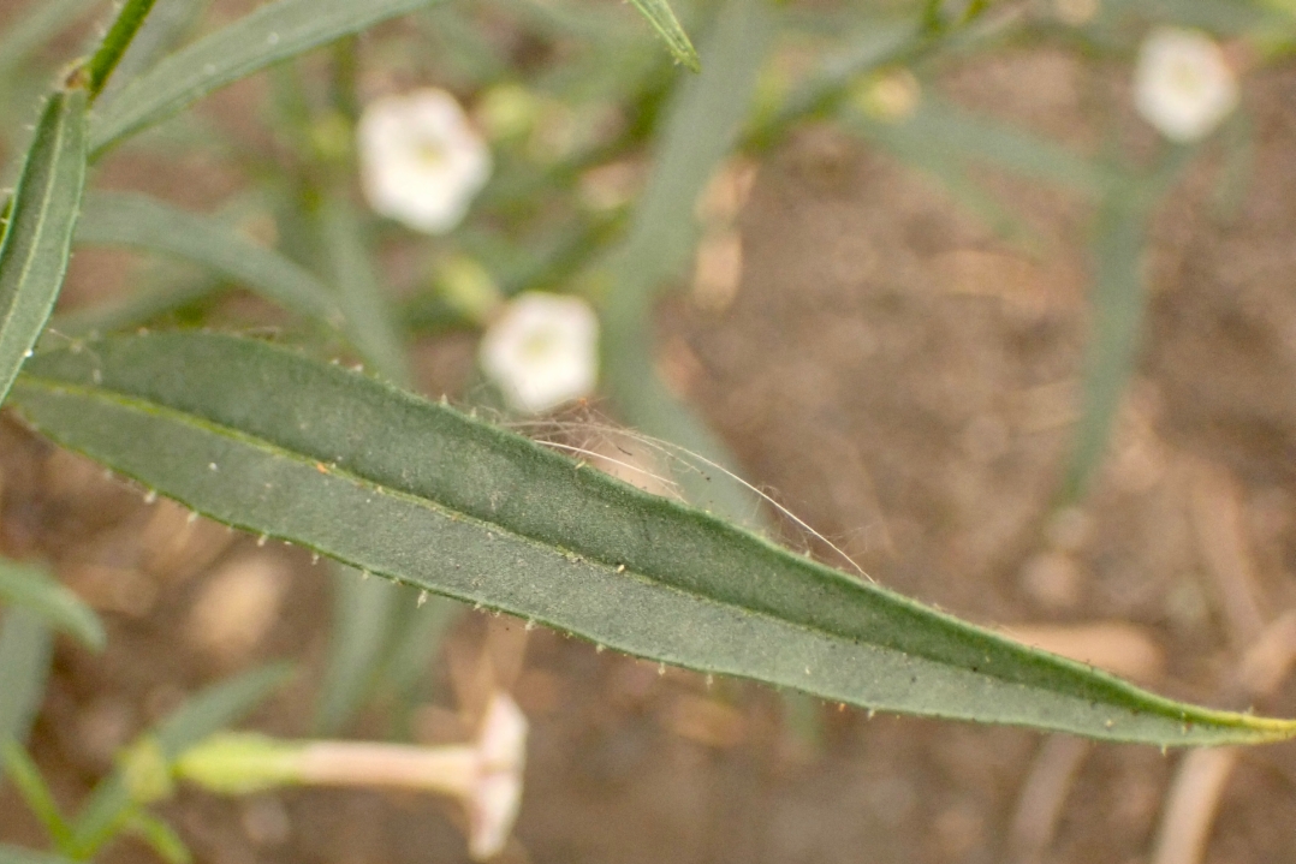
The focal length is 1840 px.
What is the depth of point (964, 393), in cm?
20.3
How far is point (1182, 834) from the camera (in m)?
0.185
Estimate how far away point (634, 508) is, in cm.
9.3
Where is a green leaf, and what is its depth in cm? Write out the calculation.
Location: (1109, 326)
Endpoints: (1077, 496), (1131, 185)
Size in the image = sqrt((1131 - 1077)^2 + (496 - 185)^2) = 316 px
Physical size: about 3.0 cm
Depth = focal length * physical size / size in the image = 1840 * 3.0 / 316 = 17.5 cm
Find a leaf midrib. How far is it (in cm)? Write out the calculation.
Location: (602, 561)
Endpoints: (31, 380), (1243, 716)
Size in the image = sqrt((1243 - 31)^2 + (716 - 380)^2) = 1258 px
Physical size: about 6.5 cm
Depth = focal length * physical size / size in the image = 1840 * 6.5 / 1258 = 9.5 cm
